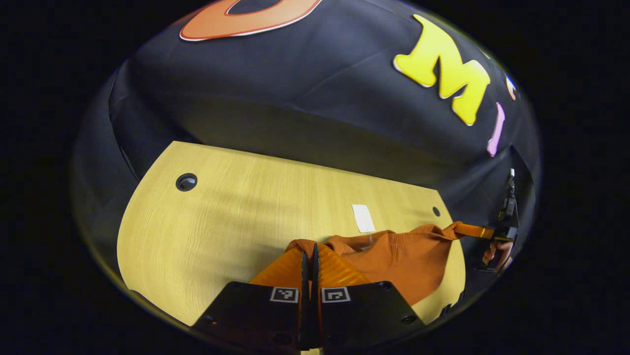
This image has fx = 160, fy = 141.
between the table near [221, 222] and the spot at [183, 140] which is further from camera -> The spot at [183, 140]
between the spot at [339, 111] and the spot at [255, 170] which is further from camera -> The spot at [255, 170]
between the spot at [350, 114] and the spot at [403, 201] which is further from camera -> The spot at [403, 201]
